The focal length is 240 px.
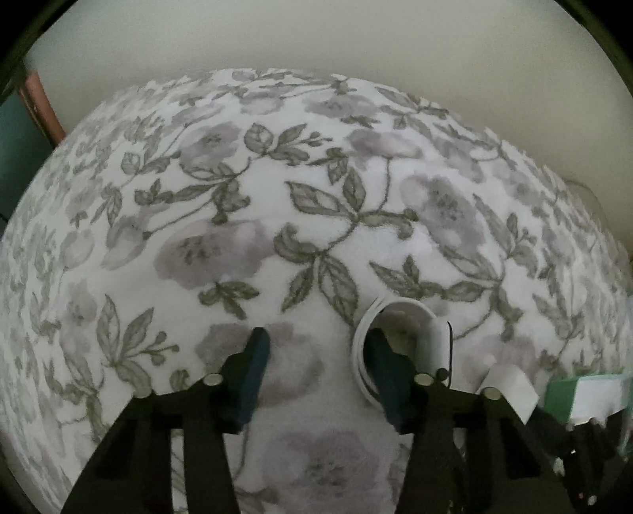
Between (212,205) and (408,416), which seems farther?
(212,205)

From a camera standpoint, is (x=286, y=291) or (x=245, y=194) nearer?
(x=286, y=291)

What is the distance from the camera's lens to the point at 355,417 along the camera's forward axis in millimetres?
108

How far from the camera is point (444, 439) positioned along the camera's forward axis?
1.89 inches

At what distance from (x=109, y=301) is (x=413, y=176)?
0.246 meters

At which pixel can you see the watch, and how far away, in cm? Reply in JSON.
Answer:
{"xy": [400, 340], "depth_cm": 12.4}

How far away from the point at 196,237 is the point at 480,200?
0.724 feet

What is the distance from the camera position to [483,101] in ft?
0.685

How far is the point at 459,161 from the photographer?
18.3cm

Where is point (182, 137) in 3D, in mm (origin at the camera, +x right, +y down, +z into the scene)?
(-135, -136, 193)

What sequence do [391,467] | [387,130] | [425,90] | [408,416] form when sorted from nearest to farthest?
1. [408,416]
2. [391,467]
3. [387,130]
4. [425,90]

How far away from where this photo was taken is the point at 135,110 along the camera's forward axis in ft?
0.785

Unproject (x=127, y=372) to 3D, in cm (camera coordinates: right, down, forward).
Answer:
(-11.8, 6.4, 10.9)

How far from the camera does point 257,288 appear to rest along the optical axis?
133 millimetres

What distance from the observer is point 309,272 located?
0.137m

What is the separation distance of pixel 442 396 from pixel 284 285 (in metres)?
0.097

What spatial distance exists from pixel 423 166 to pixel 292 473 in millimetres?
233

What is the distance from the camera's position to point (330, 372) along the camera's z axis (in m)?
0.117
